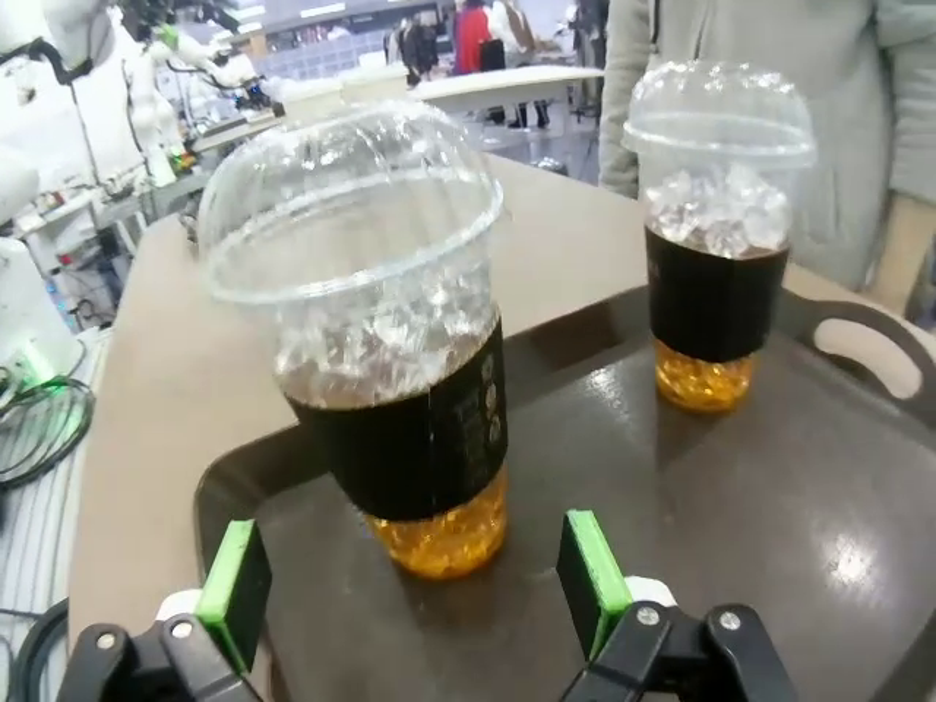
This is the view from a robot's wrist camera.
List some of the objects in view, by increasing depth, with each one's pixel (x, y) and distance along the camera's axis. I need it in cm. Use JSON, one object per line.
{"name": "clear plastic cup", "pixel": [357, 240], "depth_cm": 12.8}
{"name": "clear plastic cup", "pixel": [724, 151], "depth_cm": 18.1}
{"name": "dark brown tray", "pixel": [810, 505], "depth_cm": 21.0}

